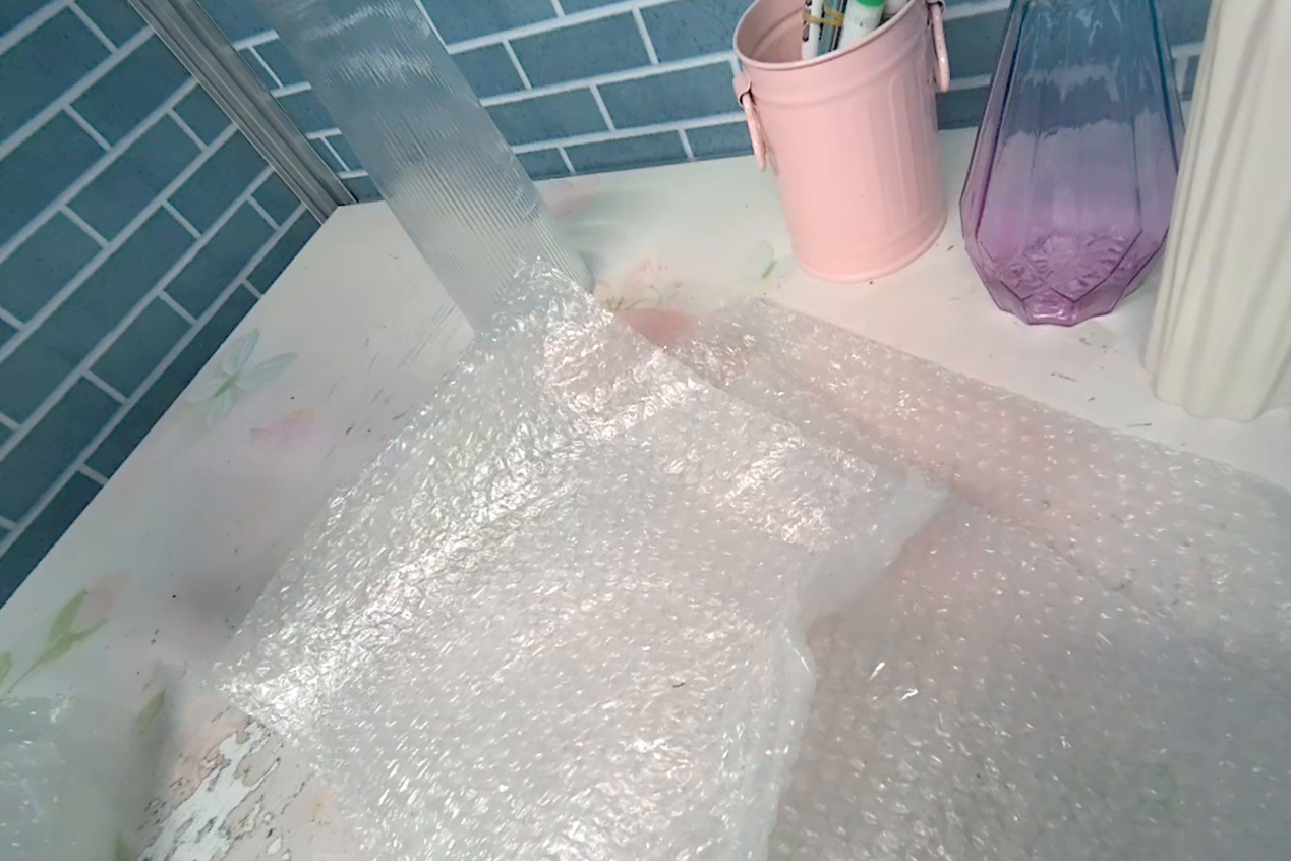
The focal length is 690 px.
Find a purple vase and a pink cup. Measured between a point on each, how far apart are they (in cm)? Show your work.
Purple vase: pixel (1069, 183), depth ≈ 28.0 cm
Pink cup: pixel (839, 111), depth ≈ 32.0 cm
Difference across the image ≈ 10.1 cm
Depth difference = 32.0 − 28.0 = 4.0 cm
Straight-line distance = √(difference across the image² + depth difference²) = √(10.1² + 4.0²) = 10.9 cm
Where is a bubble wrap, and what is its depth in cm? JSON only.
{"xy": [520, 645], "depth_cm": 33.4}
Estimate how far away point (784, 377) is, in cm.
37.2
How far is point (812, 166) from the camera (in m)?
0.34
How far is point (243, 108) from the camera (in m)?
0.66
